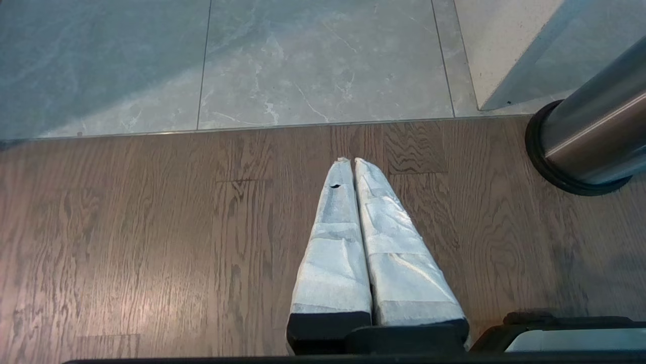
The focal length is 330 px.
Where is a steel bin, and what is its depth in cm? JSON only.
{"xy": [585, 137], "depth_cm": 60.8}
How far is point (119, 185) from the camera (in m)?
0.749
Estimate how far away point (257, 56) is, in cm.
86.1
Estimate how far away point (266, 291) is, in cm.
67.0
